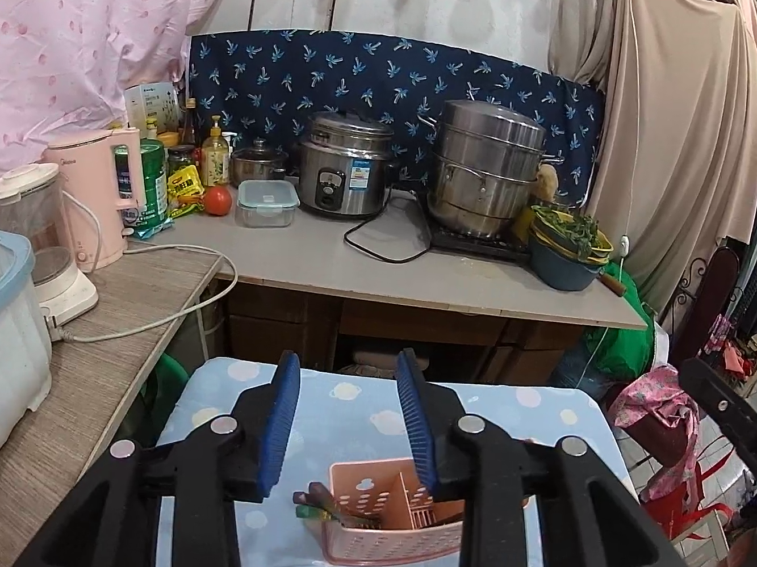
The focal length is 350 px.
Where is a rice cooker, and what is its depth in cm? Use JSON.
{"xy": [347, 159], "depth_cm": 83.0}
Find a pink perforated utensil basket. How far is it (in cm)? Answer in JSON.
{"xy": [385, 489], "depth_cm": 26.8}
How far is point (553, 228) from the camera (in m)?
0.713
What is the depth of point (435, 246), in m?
0.858
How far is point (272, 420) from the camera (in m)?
0.083
